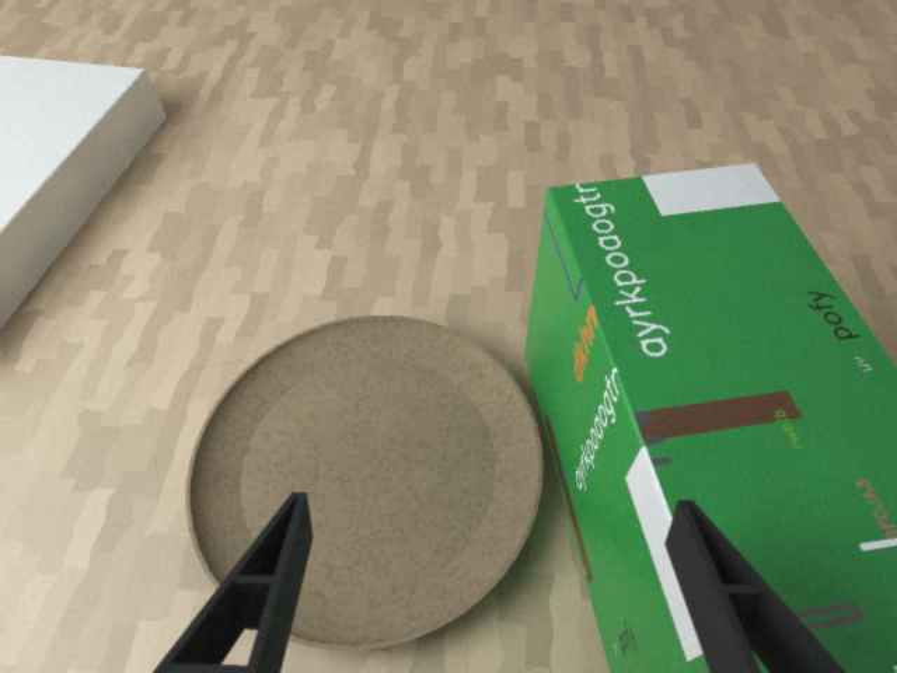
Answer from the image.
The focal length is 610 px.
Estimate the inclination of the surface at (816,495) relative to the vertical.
90°.
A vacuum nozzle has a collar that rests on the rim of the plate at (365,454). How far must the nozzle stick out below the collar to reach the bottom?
10 mm.
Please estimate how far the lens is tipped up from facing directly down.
36°.
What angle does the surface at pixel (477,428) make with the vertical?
90°.
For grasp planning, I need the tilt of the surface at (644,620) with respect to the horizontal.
90°.
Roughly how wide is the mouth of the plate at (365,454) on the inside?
148 mm.
